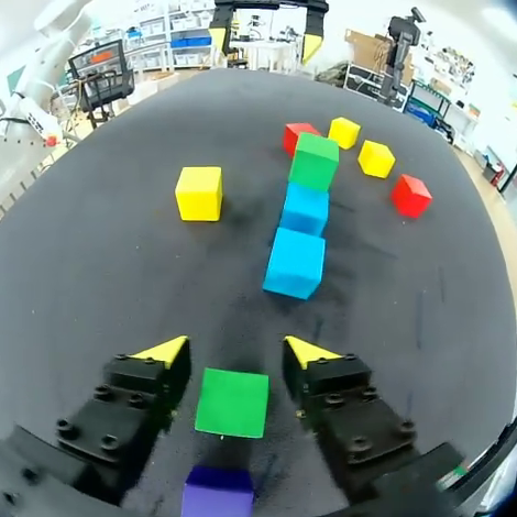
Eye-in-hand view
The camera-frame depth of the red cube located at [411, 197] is 178 millimeters.
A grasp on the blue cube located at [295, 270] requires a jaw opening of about 31 millimeters.
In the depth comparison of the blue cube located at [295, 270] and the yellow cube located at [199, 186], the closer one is the blue cube.
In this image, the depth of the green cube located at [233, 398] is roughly 93 millimeters.
